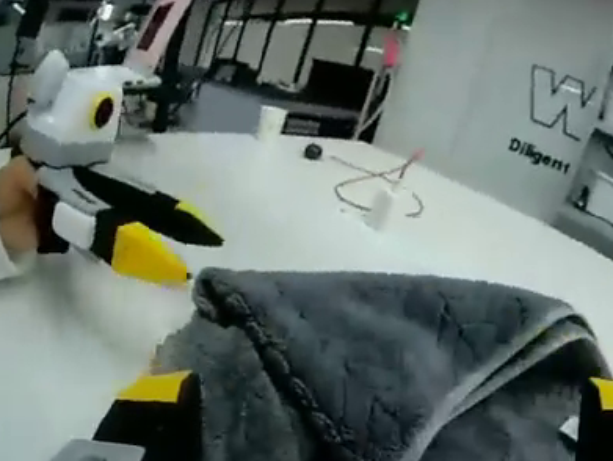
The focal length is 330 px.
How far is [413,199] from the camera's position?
0.649m

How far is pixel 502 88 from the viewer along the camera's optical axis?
6.777 ft

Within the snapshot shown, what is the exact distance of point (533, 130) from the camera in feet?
6.467

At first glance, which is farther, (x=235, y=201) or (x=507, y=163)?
(x=507, y=163)

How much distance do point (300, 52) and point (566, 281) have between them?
4360mm

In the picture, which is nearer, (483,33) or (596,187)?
(596,187)

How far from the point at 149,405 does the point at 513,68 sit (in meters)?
2.795

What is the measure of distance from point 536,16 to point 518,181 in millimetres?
1395

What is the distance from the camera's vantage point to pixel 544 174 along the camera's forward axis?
1958 mm

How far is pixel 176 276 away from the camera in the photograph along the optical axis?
0.176 m

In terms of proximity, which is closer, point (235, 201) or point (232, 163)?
point (235, 201)

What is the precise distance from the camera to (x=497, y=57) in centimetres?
201.6

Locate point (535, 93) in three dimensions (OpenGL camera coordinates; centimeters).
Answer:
(166.5, 106.5, -190.2)

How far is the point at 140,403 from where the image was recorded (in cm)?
7.9

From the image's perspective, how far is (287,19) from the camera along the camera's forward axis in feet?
13.331

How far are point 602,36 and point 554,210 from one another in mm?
1483

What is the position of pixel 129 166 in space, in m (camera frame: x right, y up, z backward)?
(-0.299, 0.101, -0.488)
